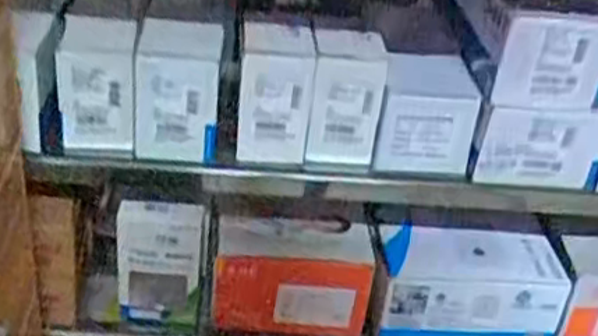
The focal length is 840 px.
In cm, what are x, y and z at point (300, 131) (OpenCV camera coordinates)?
(0.1, -3.3, 76.8)

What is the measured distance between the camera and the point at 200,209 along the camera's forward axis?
84.5 cm

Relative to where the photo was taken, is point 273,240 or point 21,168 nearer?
point 21,168

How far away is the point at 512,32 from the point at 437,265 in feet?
0.868

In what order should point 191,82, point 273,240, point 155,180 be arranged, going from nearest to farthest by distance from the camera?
point 191,82, point 155,180, point 273,240

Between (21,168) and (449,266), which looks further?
(449,266)

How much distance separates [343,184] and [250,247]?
0.148 metres

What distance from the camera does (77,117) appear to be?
0.766 meters

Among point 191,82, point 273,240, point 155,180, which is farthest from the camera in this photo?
point 273,240

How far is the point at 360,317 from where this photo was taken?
87.6 centimetres

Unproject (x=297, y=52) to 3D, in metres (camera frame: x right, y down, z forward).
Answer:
(-0.001, -0.101, 0.747)

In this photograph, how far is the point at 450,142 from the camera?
2.583 feet

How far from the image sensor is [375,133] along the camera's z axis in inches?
31.10

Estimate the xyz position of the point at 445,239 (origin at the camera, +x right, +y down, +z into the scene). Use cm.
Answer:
(15.8, 7.7, 91.6)

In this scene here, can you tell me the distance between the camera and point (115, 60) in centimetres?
73.0

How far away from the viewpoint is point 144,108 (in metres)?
0.749

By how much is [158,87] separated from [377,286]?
12.07 inches

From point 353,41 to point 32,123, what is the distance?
0.973 ft

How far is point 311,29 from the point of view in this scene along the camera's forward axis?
2.572 feet

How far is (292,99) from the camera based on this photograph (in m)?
0.755

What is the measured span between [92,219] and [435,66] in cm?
44.5

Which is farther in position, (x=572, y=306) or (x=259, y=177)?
(x=572, y=306)

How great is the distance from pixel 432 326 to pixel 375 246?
0.104 meters
